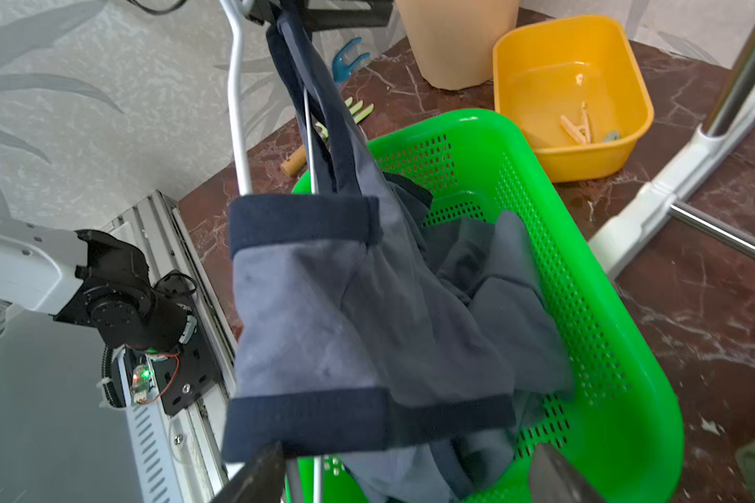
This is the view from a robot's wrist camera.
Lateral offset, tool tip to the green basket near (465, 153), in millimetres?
70 millimetres to the right
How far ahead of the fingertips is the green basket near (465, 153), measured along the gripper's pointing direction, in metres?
0.368 metres
